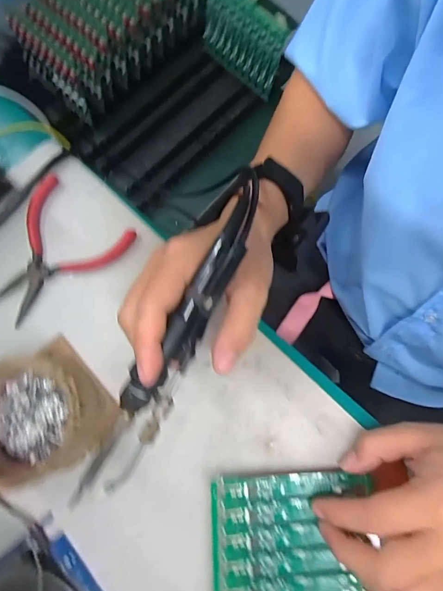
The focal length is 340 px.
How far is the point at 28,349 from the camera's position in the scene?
0.283 meters

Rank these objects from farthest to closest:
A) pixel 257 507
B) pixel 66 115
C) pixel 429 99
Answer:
pixel 66 115 > pixel 257 507 > pixel 429 99

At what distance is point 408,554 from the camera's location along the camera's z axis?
19.8 centimetres

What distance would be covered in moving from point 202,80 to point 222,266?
1.826ft

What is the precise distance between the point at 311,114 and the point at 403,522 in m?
0.338

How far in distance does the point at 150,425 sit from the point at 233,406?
82 mm

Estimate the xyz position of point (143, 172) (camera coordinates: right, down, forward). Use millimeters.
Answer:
(-135, -215, 594)

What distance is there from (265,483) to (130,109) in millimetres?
628

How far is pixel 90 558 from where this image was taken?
261 mm

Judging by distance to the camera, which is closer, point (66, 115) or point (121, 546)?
point (121, 546)

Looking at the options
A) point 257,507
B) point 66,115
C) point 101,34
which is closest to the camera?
point 257,507

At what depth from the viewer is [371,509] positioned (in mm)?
213

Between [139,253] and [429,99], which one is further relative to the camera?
[139,253]

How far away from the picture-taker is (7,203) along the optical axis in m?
0.306

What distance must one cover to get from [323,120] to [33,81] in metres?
0.601

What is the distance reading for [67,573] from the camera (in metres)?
0.252

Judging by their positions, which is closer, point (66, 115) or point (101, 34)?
point (101, 34)

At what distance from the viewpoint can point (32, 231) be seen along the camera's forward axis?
0.983ft

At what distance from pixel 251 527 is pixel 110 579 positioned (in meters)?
0.114

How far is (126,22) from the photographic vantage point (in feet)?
1.739

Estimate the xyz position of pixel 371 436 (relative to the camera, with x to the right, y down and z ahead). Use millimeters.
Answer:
(114, 107, 251)

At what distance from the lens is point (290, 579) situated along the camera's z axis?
23.9 cm

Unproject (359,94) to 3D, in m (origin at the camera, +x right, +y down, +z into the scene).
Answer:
(0.118, -0.172, 0.279)
